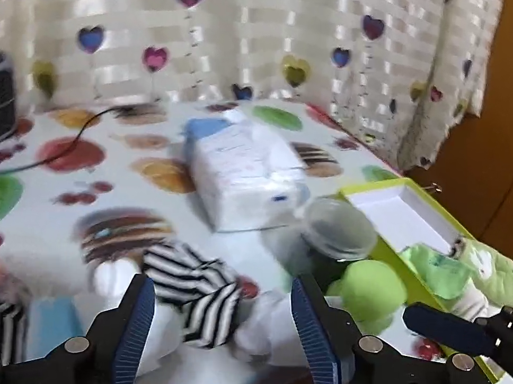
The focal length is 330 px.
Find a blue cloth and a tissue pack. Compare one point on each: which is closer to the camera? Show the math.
Blue cloth: at (55, 322), depth ≈ 18.8 cm
Tissue pack: at (248, 166), depth ≈ 30.0 cm
Comparison: 18.8 < 30.0
Answer: blue cloth
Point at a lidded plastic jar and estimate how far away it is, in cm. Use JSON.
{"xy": [338, 232], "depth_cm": 25.9}
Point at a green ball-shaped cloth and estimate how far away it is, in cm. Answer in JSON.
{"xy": [373, 290], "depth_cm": 21.0}
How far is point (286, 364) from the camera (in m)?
0.19
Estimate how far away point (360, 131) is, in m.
0.87
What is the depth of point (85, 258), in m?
0.27
